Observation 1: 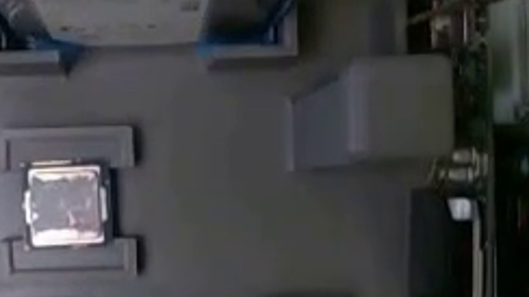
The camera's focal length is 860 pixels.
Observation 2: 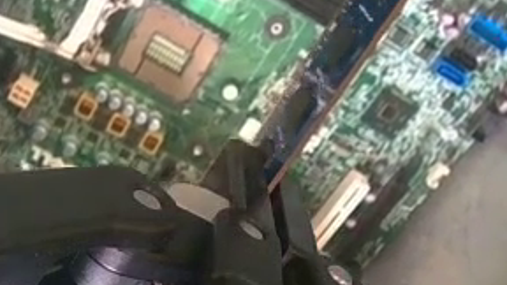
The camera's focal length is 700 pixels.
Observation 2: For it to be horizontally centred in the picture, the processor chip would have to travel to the right.
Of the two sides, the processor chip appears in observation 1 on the left.
